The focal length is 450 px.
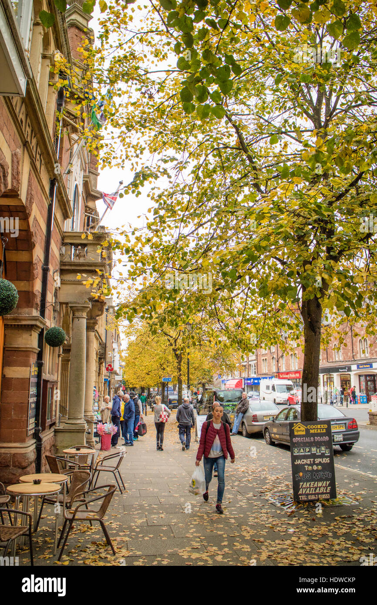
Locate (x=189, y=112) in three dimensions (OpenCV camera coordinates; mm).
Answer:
(7, -1921, 4551)

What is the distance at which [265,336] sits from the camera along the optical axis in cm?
1083

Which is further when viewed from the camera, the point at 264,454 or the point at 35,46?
the point at 264,454

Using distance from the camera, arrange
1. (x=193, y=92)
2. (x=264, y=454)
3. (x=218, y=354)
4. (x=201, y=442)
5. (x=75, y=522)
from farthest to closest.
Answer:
(x=218, y=354), (x=264, y=454), (x=201, y=442), (x=75, y=522), (x=193, y=92)

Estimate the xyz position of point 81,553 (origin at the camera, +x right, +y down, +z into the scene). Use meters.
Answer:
(-1.27, 2.99, 5.34)

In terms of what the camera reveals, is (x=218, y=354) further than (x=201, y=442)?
Yes

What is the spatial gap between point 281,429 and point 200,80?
13.3 m

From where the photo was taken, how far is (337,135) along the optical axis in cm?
610

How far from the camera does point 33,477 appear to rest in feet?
20.6

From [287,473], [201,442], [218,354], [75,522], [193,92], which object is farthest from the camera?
[218,354]

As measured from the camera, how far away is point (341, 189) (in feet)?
23.0

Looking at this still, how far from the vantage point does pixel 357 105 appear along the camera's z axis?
345 inches

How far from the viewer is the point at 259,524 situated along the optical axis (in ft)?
22.2

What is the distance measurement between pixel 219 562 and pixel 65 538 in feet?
6.09

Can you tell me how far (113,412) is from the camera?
16344 mm

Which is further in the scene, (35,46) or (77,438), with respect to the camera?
(77,438)

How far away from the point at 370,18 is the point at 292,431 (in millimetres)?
7659

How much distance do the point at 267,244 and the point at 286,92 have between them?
479 centimetres

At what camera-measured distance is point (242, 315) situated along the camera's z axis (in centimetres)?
1073

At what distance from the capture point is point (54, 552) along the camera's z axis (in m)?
5.29

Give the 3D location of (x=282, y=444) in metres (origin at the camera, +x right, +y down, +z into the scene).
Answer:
(3.49, 5.27, 16.64)

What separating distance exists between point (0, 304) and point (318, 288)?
472 centimetres

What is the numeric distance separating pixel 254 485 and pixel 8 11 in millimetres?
9318
